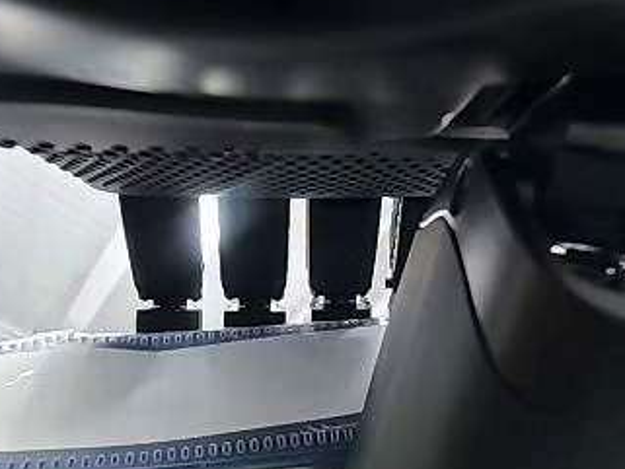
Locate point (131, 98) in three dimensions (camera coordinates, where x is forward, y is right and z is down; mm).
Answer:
(56, -16, -12)

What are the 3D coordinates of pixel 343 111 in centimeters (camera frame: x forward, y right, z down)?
(5.6, 0.3, -1.1)

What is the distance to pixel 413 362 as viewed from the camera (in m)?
0.062

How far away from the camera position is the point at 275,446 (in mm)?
92

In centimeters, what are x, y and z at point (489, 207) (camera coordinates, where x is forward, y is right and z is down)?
(5.3, 1.6, -0.2)

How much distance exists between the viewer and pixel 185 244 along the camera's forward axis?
0.414ft

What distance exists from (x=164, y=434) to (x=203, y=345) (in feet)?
0.075

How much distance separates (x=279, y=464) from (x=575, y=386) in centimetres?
5.3

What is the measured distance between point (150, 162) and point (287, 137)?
30mm

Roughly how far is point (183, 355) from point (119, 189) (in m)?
0.034

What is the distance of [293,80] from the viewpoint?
5.3cm

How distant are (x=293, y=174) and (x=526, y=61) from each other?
0.149ft

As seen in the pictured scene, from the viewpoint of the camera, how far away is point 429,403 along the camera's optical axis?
59mm

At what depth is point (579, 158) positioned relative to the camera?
0.172 ft

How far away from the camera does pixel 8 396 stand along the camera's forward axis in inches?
4.07

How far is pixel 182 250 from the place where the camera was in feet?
0.415

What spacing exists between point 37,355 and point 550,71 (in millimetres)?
101

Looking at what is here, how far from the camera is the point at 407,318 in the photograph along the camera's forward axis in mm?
64
